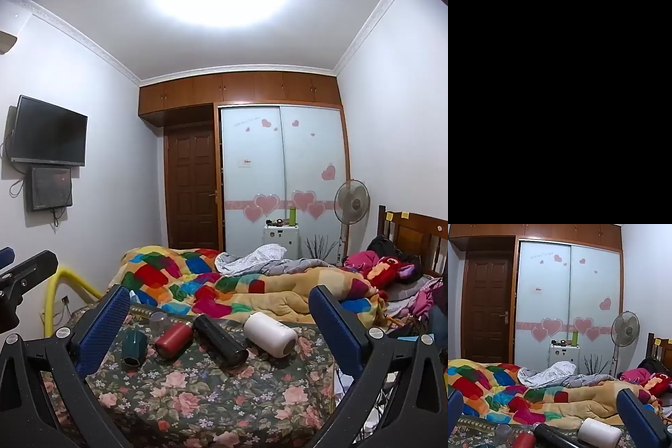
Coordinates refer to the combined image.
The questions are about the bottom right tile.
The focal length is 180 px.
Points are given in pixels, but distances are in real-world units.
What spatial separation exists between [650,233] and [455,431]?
2.523 metres

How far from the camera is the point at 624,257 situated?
8.005 feet

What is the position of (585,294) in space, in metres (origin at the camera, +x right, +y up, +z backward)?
(0.353, 0.569, -2.460)

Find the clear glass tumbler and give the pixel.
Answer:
[504,433]

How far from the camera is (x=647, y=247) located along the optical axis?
186.8 centimetres

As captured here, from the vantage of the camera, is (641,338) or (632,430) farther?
(641,338)

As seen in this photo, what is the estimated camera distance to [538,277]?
2335mm

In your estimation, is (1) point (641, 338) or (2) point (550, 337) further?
(2) point (550, 337)

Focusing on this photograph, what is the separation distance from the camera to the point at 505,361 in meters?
2.925

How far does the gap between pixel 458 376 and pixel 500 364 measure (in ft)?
1.567

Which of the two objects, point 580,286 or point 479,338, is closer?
point 580,286

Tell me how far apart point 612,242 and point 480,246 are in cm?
203.0

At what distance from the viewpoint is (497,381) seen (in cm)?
113.5

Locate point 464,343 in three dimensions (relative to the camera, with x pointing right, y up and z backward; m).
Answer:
(-1.599, -0.119, -2.793)

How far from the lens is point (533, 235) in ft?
7.234

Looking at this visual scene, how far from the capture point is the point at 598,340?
100.61 inches

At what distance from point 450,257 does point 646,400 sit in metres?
2.919

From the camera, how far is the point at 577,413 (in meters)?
0.883
